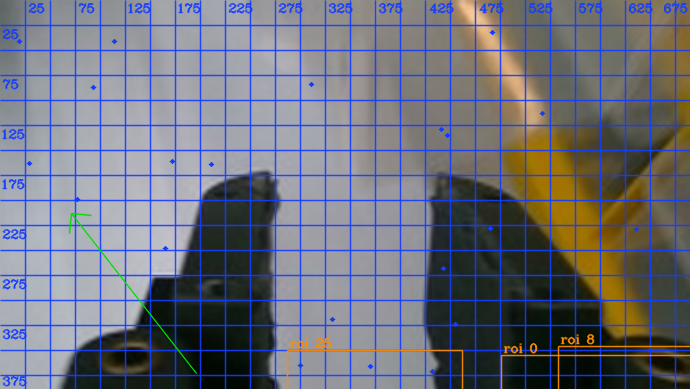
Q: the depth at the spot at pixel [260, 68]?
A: 13.7 in, roughly.
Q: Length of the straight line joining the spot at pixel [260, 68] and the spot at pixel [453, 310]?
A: Approximately 10.6 in.
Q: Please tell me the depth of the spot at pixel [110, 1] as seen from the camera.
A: 14.2 in from the camera.
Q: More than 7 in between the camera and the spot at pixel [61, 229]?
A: Yes.
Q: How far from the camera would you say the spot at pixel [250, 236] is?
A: It's roughly 3.5 in from the lens.
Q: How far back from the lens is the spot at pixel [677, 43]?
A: It's 6.7 in away.
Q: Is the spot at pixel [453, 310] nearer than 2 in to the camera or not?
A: No.
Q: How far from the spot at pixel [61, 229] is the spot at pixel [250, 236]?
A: Close to 9.8 in.
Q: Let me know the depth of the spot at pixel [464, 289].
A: The depth is 3.5 in.
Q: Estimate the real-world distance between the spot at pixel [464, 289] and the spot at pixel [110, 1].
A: About 12.6 in, straight-line.
